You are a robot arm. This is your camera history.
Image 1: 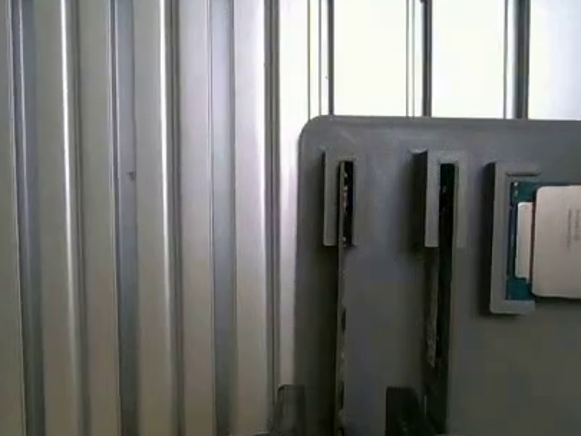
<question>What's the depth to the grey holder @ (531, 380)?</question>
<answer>Around 22.4 cm.</answer>
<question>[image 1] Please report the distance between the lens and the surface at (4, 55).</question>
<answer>Around 23.7 cm.</answer>
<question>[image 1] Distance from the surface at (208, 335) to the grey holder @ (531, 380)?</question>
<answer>Around 13.3 cm.</answer>
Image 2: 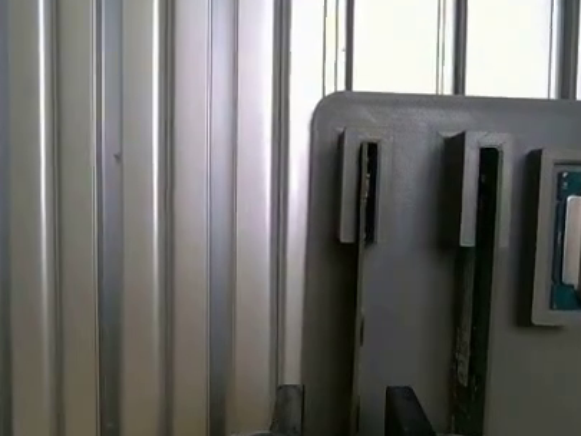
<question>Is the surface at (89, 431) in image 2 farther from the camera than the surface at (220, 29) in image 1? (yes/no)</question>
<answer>No.</answer>
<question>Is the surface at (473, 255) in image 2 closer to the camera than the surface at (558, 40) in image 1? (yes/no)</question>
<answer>Yes.</answer>
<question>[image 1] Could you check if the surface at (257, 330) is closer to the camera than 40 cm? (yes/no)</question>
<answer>Yes.</answer>
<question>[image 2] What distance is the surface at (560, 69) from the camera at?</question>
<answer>Around 20.1 cm.</answer>
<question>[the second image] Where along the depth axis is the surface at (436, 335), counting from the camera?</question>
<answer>Around 19.3 cm.</answer>
